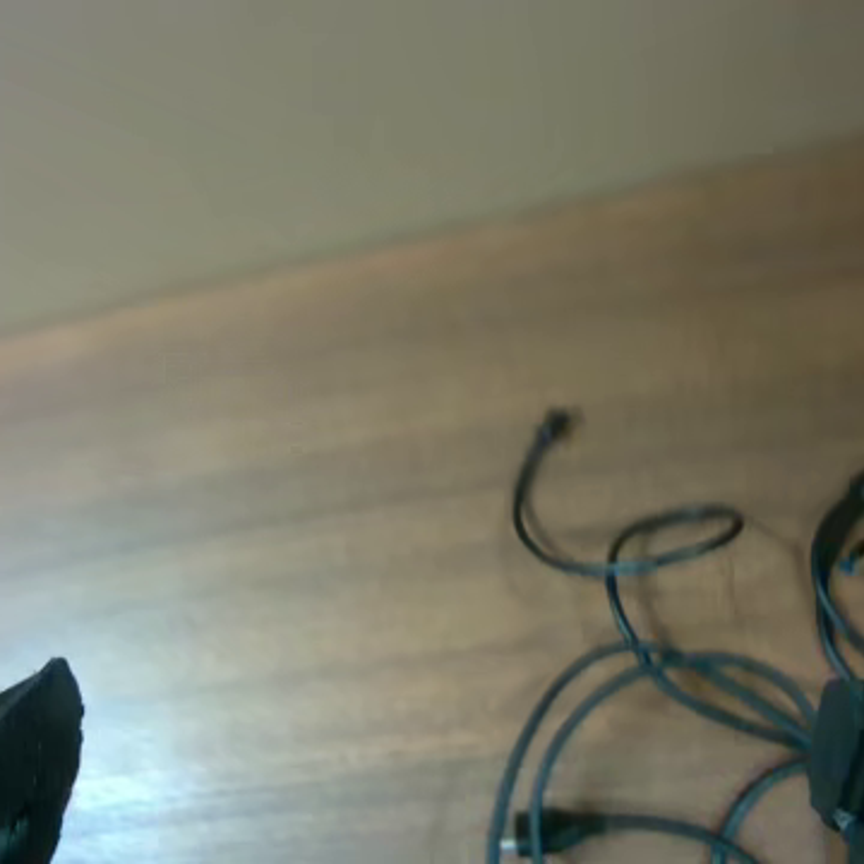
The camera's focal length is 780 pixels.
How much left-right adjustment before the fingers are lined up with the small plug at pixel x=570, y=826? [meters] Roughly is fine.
0.05 m to the right
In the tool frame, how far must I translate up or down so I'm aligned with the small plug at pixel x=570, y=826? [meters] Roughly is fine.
0.26 m down
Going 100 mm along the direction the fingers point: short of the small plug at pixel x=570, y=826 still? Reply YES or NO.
YES
